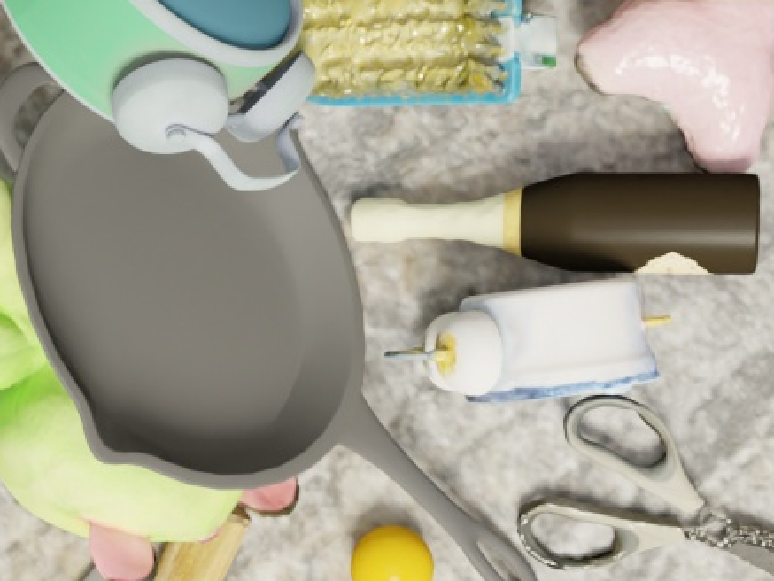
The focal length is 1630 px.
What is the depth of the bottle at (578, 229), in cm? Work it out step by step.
Endpoints: (348, 221), (759, 221)
True size ≈ 18.8 cm
Size in the image = 759 - 348 = 411 px
Depth = focal length * true size / size in the image = 1630 * 18.8 / 411 = 74.6 cm
